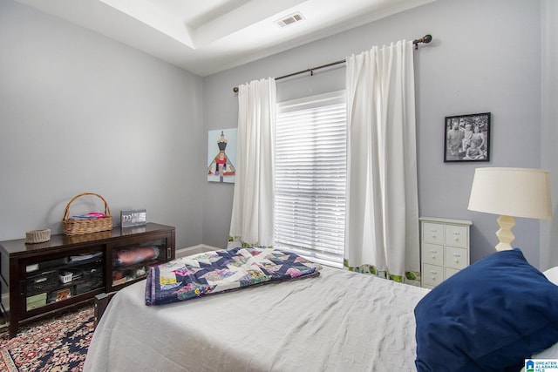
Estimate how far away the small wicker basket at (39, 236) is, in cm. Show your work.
Opposite edges: (25, 237), (51, 235)
True size ≈ 22.1 cm
Apparent size = √((51 - 25)² + (237 - 235)²) = 26 px
Focal length ≈ 250 px
Distance from the camera = focal length · true size / apparent size = 250 · 22.1 / 26 = 212.5 cm
